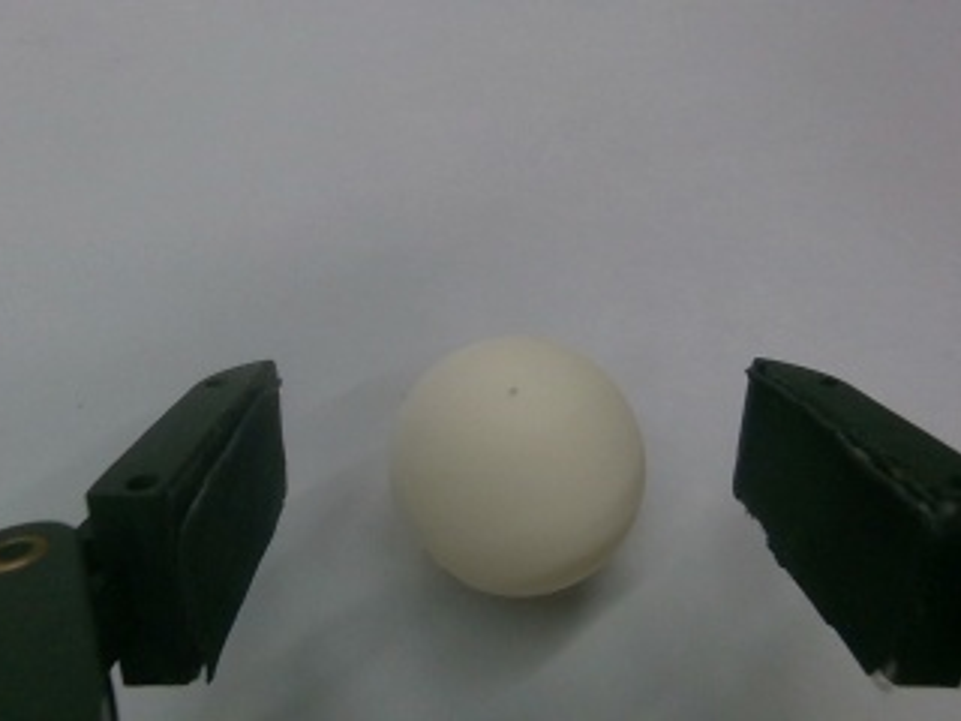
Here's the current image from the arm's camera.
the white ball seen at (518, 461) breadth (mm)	35
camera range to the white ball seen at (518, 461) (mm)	84
